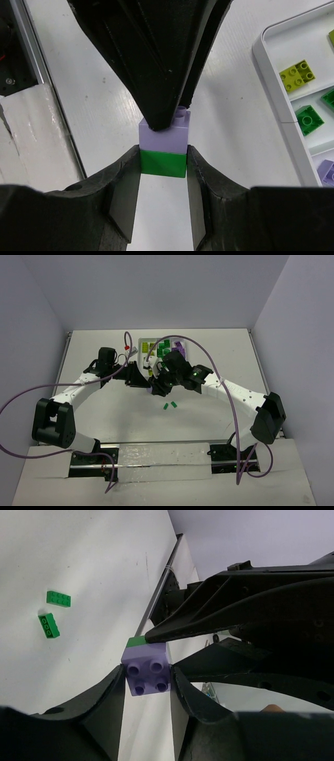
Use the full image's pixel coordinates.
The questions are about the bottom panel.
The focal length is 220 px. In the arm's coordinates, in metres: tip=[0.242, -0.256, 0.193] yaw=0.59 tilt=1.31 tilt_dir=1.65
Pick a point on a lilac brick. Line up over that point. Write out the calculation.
Lilac brick: at (146, 670)
Where the gripper would land: (148, 669)
Gap right in the image ≈ -0.003 m
Gap up in the image ≈ -0.001 m
Image right, in the arm's axes = (cos(yaw), sin(yaw)) = (cos(0.59), sin(0.59)) = (0.831, 0.556)
Image up, in the arm's axes = (-sin(yaw), cos(yaw)) = (-0.556, 0.831)
Move = gap right * image right + gap up * image up = -0.003 * (0.831, 0.556) + (-0.001) * (-0.556, 0.831) = (-0.002, -0.002) m
New position = tip + move = (0.242, -0.256) + (-0.002, -0.002) = (0.240, -0.258) m
Length of the move = sqrt((-0.002)^2 + (-0.002)^2) = 0.003 m
Lined up before moving (within 0.02 m)? 0.003 < 0.02, so yes
